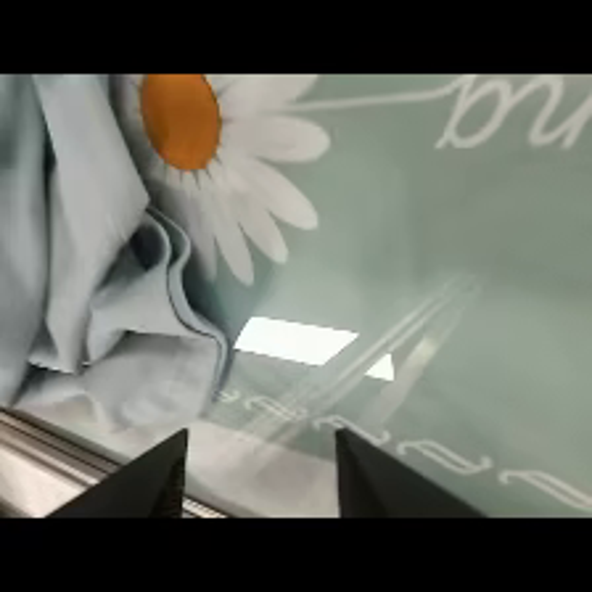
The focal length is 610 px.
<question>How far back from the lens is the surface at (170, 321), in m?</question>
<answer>Close to 0.236 metres.</answer>
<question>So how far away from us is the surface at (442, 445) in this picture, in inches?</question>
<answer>Maybe 8.1 inches.</answer>
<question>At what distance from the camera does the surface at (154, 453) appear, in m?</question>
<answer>Estimated at 0.170 metres.</answer>
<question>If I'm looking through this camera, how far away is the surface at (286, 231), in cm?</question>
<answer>Roughly 20.5 centimetres.</answer>
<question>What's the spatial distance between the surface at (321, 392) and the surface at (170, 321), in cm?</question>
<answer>Somewhere around 6.4 centimetres.</answer>
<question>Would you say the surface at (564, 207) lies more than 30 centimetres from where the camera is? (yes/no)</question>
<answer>No.</answer>
